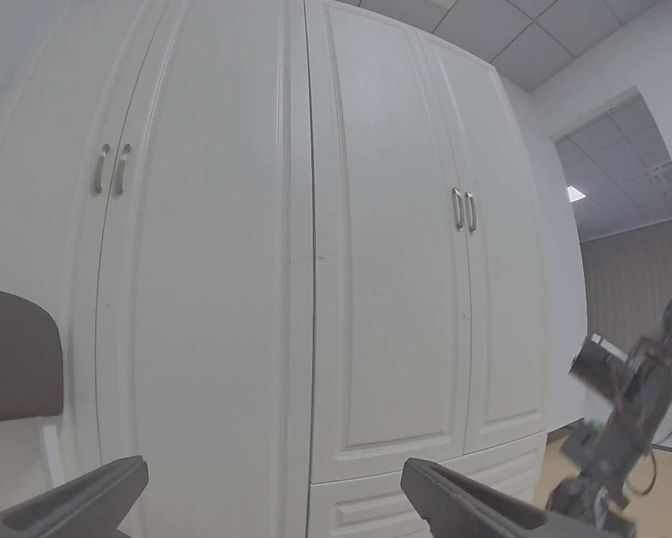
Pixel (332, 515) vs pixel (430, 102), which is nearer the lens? Pixel (332, 515)
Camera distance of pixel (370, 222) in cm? 60.1 centimeters
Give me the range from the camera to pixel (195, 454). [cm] 37.9 centimeters
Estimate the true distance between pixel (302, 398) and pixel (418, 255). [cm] 38.9 centimeters
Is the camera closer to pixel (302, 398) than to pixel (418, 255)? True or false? True
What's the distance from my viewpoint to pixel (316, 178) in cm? 57.7 centimeters
